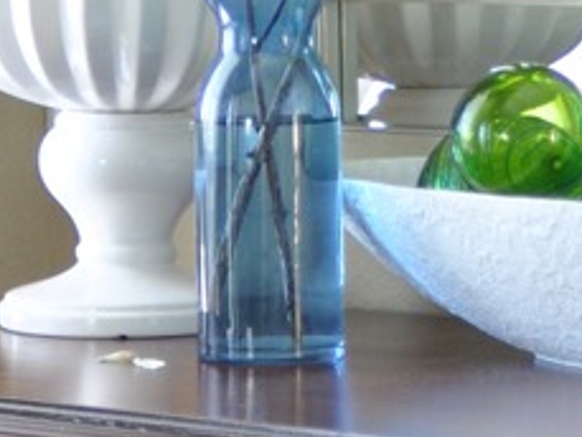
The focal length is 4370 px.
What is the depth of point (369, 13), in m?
2.580
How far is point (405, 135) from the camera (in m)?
2.567
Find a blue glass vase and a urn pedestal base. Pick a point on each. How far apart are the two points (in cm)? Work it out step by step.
Blue glass vase: at (270, 179), depth ≈ 232.1 cm
Urn pedestal base: at (115, 229), depth ≈ 247.8 cm
Difference across the image ≈ 10.2 cm
Depth difference = 247.8 − 232.1 = 15.7 cm
Total distance = √(difference across the image² + depth difference²) = √(10.2² + 15.7²) = 18.7 cm
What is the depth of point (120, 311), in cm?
243.7
